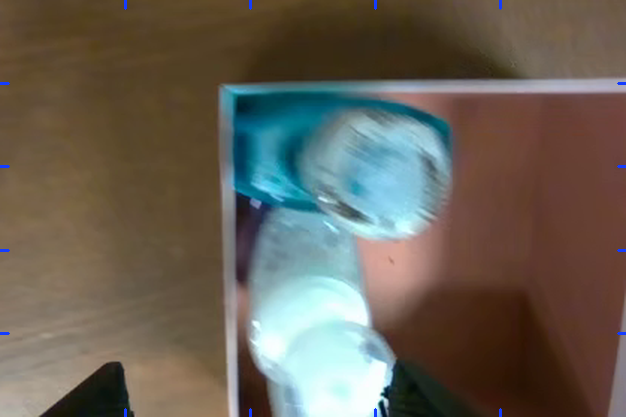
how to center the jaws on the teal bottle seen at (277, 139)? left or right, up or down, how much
Shift 0.5 centimetres right and 2.6 centimetres up.
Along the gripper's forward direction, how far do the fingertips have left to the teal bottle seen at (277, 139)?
7.8 centimetres along the approach axis.
